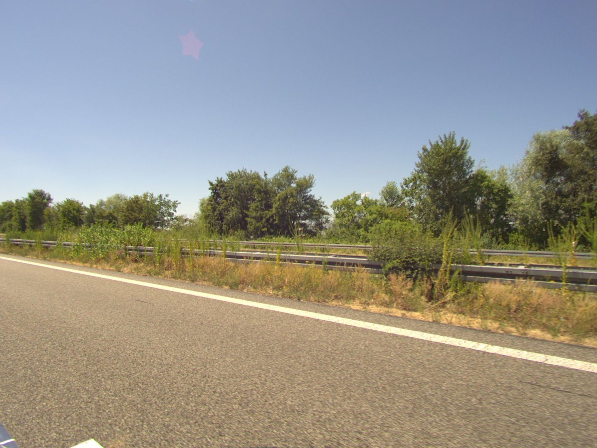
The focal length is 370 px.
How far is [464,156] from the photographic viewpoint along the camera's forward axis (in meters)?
27.3

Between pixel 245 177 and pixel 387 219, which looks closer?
pixel 387 219

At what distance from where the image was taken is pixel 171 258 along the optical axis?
11.9 metres

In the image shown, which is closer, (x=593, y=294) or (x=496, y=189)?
(x=593, y=294)

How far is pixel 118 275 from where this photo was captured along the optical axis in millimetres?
11416

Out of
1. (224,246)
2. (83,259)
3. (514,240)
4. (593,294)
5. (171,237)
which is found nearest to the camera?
(593,294)

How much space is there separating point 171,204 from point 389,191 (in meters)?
36.2

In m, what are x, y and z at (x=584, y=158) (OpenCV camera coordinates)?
(17.85, -3.97, 24.67)

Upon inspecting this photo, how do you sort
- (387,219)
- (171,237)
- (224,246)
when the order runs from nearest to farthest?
(224,246)
(171,237)
(387,219)

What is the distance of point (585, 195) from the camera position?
77.2ft

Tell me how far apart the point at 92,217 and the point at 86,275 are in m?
63.0

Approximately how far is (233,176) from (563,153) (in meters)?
31.4

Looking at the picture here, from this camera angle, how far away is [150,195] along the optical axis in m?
70.2

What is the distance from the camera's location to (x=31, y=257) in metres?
18.5

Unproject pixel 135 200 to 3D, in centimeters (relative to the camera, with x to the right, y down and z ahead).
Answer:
(-3146, -443, 6964)

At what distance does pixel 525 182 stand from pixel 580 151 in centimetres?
377

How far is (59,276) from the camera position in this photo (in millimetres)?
10871

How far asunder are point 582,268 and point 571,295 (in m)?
0.43

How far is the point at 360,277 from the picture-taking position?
8.23 m

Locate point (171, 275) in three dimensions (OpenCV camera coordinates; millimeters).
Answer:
(-3870, 1516, 11093)

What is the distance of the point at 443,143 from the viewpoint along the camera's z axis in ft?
94.8

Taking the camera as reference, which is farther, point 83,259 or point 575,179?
point 575,179

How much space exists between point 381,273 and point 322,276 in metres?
1.55
